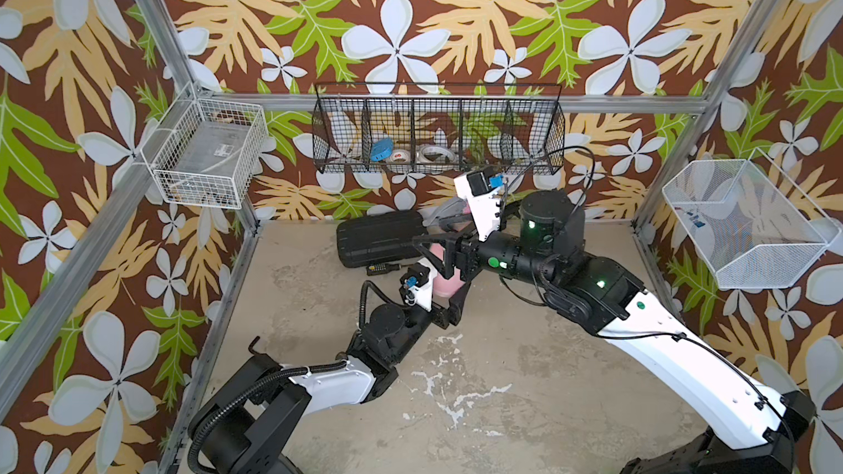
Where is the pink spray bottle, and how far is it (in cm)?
(443, 287), 75.1 cm
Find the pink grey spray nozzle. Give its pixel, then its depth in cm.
(451, 214), 65.0 cm
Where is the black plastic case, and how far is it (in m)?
(378, 238), 1.116 m
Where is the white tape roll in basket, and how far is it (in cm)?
(432, 153), 100.7 cm
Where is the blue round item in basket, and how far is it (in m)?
(381, 149), 0.970 m
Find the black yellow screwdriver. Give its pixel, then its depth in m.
(374, 269), 1.093 m
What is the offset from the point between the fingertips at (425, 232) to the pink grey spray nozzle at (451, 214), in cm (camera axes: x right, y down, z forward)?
4.1, -3.1, 3.1
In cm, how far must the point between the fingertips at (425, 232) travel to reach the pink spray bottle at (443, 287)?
16.3
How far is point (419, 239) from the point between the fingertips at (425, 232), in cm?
4.5
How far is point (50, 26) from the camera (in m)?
0.596
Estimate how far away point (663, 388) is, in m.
0.914
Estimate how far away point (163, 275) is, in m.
0.857
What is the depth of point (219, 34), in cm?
85.2
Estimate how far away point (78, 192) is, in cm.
64.0
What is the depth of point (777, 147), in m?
0.775
